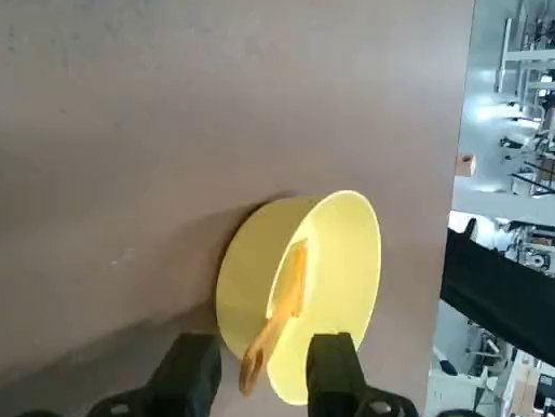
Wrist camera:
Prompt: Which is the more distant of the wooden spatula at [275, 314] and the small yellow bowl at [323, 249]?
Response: The small yellow bowl

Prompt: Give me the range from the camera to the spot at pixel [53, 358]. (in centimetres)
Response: ~15.5cm

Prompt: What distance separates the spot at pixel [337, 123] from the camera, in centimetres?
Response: ~29.0cm

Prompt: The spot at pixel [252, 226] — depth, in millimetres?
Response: ~215mm

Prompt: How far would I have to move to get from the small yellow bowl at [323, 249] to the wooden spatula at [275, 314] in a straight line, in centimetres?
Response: ~10.2cm

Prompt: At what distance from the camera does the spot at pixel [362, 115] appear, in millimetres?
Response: ~317mm

